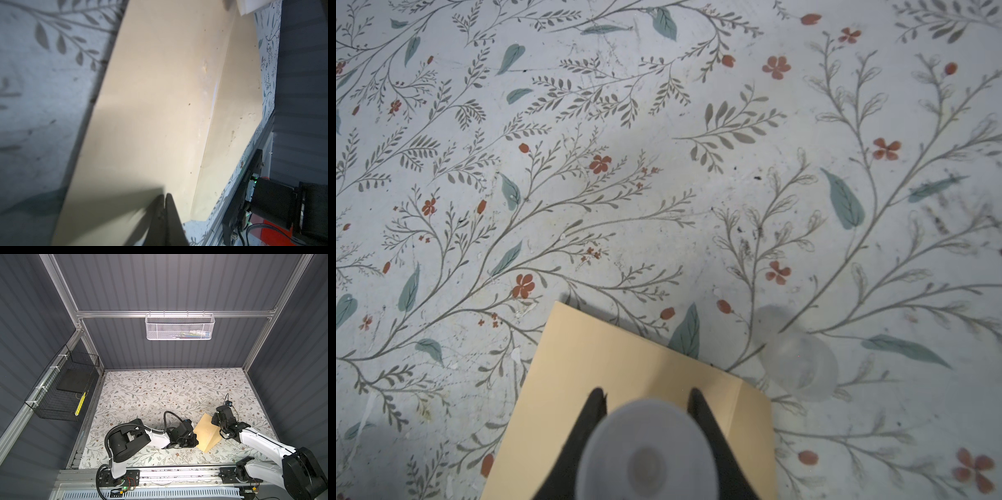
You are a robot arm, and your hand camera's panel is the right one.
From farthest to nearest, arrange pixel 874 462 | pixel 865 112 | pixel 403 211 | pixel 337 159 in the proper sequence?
1. pixel 337 159
2. pixel 403 211
3. pixel 865 112
4. pixel 874 462

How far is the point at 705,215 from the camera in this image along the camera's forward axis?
0.554 ft

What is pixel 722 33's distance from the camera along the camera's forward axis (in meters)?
0.197

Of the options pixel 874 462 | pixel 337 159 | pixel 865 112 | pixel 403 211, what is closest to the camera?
pixel 874 462

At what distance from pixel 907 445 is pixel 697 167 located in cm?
15.9

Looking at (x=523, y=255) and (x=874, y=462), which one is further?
(x=523, y=255)

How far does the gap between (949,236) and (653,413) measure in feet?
0.542

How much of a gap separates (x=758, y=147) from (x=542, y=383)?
0.174 m

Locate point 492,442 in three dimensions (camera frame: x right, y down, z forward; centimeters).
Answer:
(-10.0, 10.2, 15.5)

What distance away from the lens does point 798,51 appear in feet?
0.605

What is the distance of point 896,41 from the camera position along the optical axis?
17.6 cm

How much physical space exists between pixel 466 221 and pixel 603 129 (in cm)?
11.6

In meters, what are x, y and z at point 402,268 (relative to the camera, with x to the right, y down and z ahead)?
(-0.195, 0.013, 0.192)

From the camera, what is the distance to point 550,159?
0.194 m

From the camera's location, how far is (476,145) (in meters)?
0.208

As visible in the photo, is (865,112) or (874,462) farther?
(865,112)

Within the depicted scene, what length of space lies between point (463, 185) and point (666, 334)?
0.182m

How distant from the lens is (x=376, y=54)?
253mm

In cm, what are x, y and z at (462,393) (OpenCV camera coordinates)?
(-12.6, 8.2, 16.5)

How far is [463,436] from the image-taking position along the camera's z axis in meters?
0.159

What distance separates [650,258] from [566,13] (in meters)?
0.211

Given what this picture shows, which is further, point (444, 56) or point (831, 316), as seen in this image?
point (444, 56)

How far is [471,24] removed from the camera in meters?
0.241
